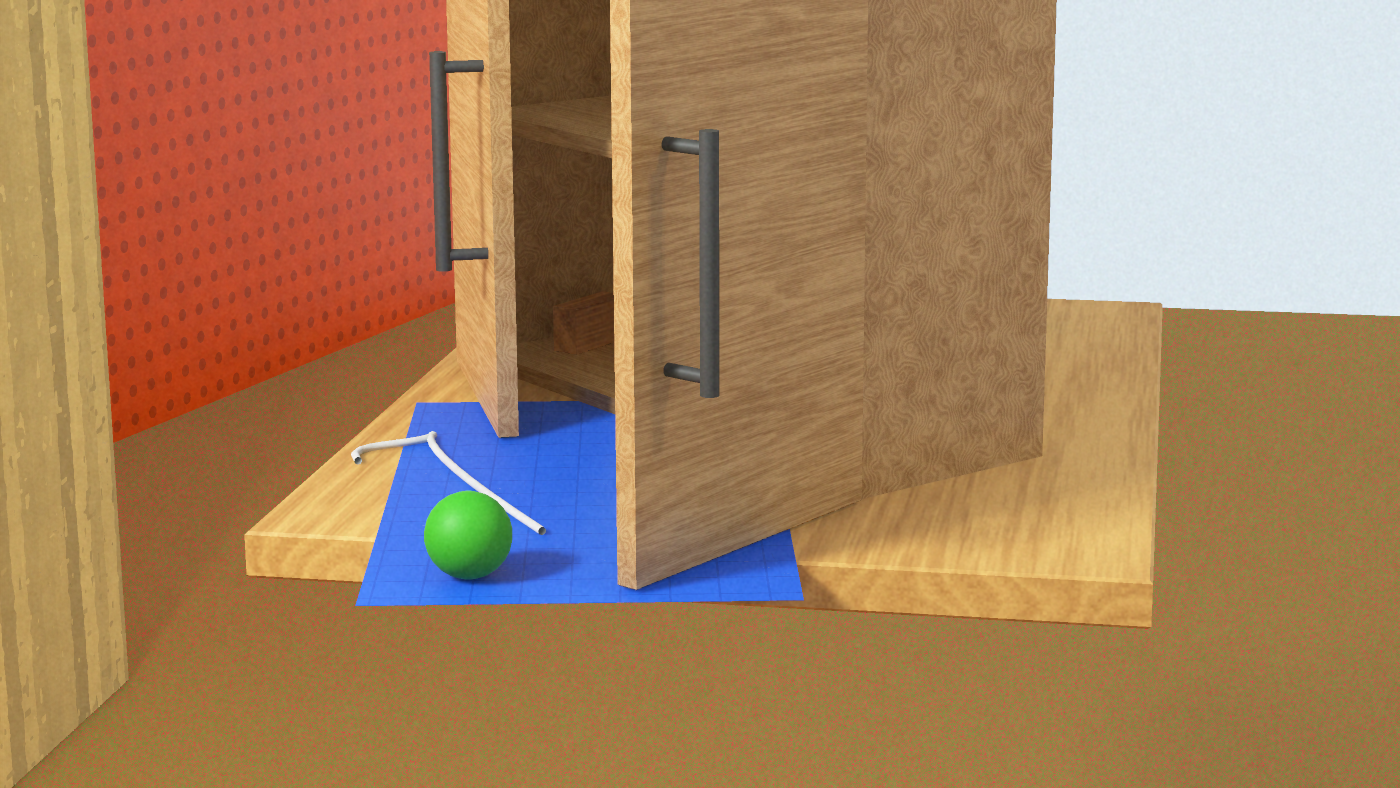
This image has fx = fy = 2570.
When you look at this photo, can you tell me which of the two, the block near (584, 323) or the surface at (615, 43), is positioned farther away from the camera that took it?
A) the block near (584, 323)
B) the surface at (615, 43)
A) the block near (584, 323)
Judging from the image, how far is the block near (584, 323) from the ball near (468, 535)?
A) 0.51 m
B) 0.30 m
A) 0.51 m
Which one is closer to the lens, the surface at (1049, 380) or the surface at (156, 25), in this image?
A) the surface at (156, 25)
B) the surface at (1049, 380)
B) the surface at (1049, 380)
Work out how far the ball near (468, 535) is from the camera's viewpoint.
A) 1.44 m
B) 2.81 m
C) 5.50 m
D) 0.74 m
A) 1.44 m
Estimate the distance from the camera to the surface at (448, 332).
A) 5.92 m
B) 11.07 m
A) 5.92 m
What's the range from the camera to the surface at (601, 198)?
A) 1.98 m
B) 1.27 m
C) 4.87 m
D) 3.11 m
A) 1.98 m
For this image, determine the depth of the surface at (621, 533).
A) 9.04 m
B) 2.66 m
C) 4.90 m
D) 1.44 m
D) 1.44 m
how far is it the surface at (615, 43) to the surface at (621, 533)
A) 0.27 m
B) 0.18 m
A) 0.27 m
